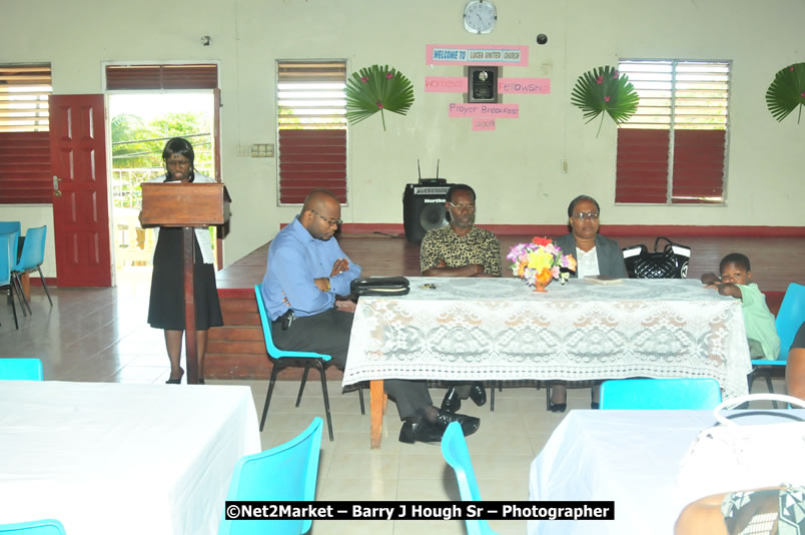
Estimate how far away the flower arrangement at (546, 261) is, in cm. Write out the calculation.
Endpoints: (515, 245), (565, 283)
Actual size: about 33.3 cm
Size in the image = sqrt((565 - 515)^2 + (283 - 245)^2) = 63 px
Focal length: about 710 px
Distance = focal length * actual size / size in the image = 710 * 33.3 / 63 = 375.3 cm
